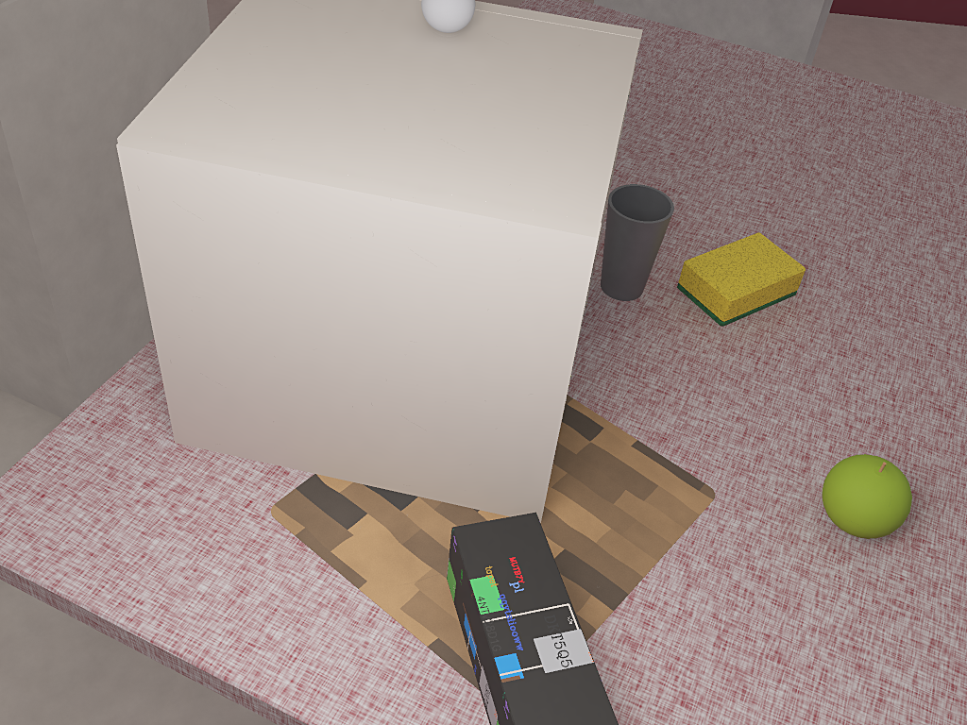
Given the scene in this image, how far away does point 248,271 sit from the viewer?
2.342ft

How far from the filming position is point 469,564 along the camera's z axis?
72.2 centimetres

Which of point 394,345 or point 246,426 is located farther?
point 246,426

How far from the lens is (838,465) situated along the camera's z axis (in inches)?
33.34

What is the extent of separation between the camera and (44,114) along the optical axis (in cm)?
162.1

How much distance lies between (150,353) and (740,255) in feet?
1.976

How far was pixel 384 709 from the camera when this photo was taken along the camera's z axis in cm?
71.2

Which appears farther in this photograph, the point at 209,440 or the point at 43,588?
the point at 209,440

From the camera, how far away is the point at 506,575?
0.718 meters

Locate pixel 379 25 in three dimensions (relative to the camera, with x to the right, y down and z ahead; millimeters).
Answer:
(-84, -270, 812)

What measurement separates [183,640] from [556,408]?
1.050 feet

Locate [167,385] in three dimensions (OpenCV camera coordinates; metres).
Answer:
(-0.255, 0.019, 0.818)

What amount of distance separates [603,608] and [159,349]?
1.313 ft

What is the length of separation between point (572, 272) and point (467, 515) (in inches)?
10.62

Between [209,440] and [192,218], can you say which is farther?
[209,440]

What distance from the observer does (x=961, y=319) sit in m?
1.078

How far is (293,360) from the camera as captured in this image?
2.515 ft
